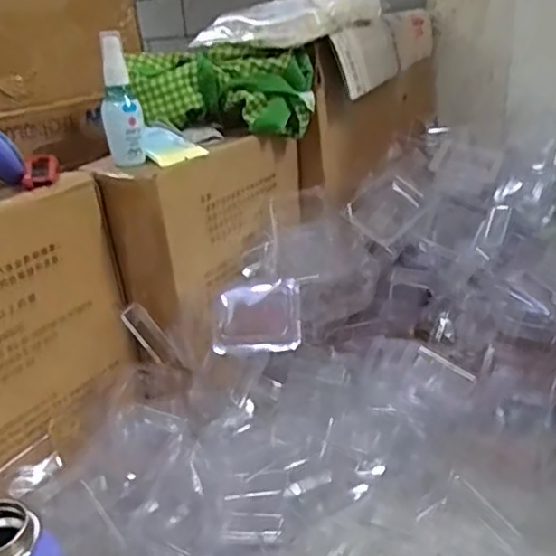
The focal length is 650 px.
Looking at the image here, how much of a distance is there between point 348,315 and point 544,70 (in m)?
0.534

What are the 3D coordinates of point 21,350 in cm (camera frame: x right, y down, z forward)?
(-23.8, 6.8, 59.6)

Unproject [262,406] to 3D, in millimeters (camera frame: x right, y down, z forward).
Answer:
(-17, 142, 701)

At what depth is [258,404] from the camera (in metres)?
0.698

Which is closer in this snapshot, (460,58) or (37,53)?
(37,53)

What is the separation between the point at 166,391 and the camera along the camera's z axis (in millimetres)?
681

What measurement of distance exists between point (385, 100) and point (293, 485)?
58.4 cm

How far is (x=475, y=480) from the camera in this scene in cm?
58.0

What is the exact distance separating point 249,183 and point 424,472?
1.270ft

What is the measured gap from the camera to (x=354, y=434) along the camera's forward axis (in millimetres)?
630

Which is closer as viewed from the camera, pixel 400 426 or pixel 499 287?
pixel 400 426

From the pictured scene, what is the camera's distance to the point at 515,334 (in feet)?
2.394

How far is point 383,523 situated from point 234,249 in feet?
1.170

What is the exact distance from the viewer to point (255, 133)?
783 mm

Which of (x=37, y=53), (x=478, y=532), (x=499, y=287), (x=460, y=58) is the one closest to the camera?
(x=478, y=532)

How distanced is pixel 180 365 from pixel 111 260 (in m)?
0.132

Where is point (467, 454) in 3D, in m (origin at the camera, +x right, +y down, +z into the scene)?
(0.184, 0.171, 0.609)

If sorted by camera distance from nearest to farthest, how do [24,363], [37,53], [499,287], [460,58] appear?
[24,363]
[499,287]
[37,53]
[460,58]

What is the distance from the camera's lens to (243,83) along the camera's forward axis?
0.774 meters

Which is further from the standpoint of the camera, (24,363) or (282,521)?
(24,363)

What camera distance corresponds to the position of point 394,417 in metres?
0.650

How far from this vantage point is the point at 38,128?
84.0cm

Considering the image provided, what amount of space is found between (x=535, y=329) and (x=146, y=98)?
0.514m
